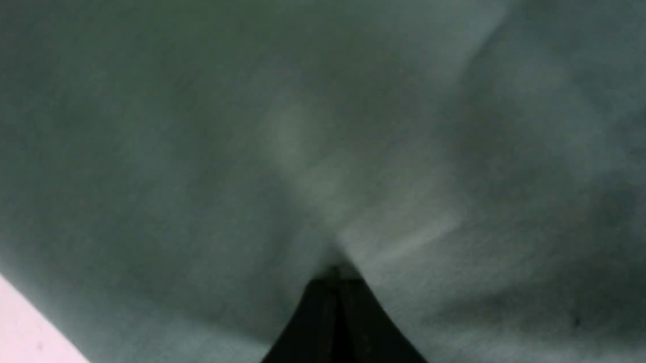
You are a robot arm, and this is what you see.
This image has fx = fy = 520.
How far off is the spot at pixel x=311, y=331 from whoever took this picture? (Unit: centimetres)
~9.1 centimetres
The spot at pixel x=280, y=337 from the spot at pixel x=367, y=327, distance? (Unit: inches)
~0.6 inches
